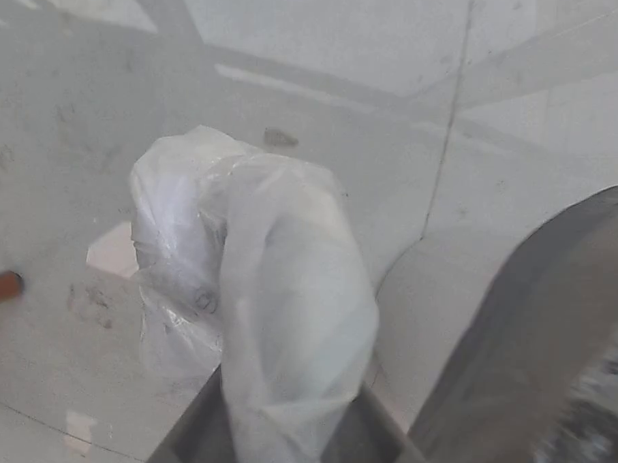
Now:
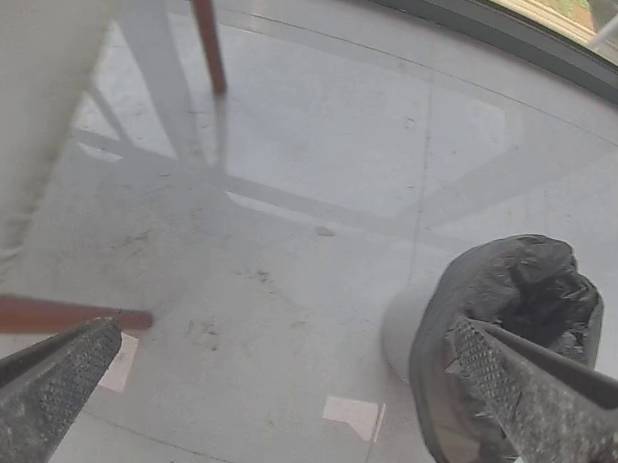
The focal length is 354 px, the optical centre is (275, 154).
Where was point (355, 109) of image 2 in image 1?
out of view
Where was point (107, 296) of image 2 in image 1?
out of view
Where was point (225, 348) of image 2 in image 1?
[125, 325]
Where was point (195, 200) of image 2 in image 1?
[65, 95]
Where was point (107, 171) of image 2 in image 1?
out of view
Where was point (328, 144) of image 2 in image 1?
out of view
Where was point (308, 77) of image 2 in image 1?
out of view
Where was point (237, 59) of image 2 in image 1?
out of view
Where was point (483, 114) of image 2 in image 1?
out of view
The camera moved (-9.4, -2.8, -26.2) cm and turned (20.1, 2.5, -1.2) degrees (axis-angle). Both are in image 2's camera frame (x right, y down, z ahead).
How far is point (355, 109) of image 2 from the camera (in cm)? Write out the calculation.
In image 1: out of view, so can't triangulate
Depth ≈ 66.5 cm
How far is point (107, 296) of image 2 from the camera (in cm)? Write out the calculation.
In image 1: out of view, so can't triangulate
Depth ≈ 51.0 cm
